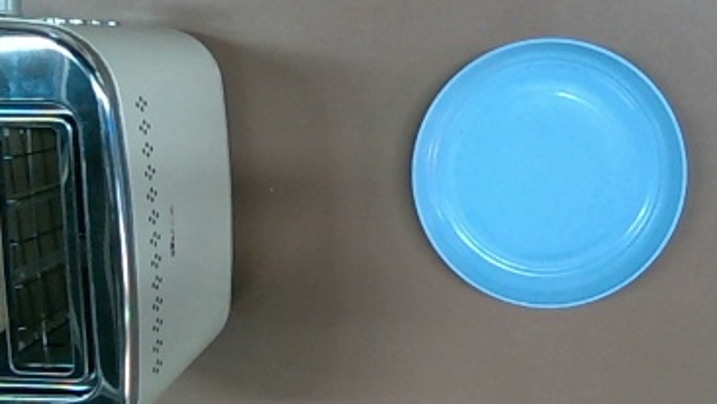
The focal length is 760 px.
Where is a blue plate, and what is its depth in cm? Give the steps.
Location: (551, 159)
Endpoints: (412, 173), (686, 173)
Size in the image = 686 − 412 = 274 px
Physical size ≈ 20.0 cm
Depth = focal length × physical size ÷ size in the image = 760 × 20.0 ÷ 274 = 55.5 cm
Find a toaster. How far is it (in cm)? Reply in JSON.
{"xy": [85, 126], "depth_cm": 40.0}
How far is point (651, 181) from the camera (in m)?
0.56
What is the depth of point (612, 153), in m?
0.56
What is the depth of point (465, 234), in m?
0.57
